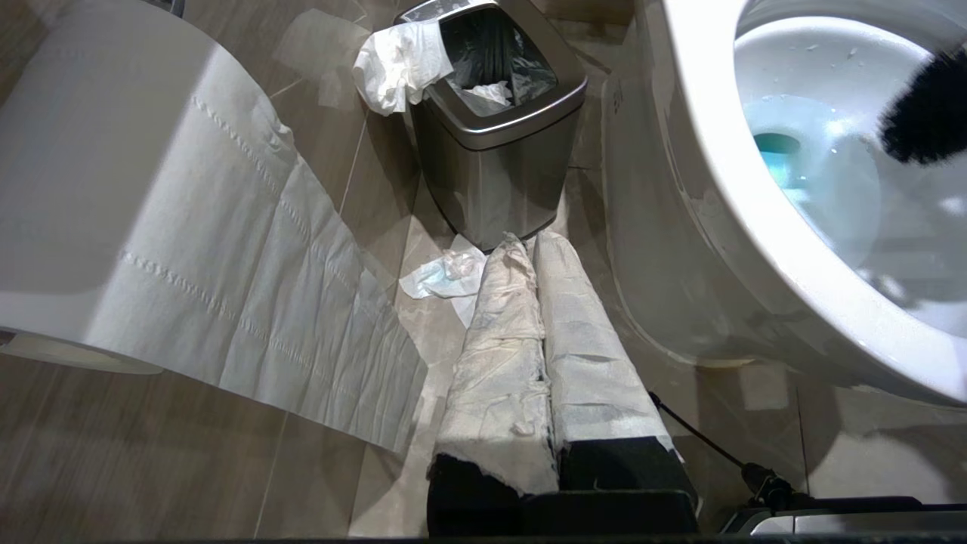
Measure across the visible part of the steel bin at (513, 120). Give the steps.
Actual span ≈ 22.0 cm
Endpoints: (409, 130), (580, 114)
Apparent span = sqrt((580 - 409)^2 + (130 - 114)^2) = 172 px
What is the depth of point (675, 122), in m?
0.425
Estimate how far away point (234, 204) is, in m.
0.169
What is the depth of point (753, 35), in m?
0.500
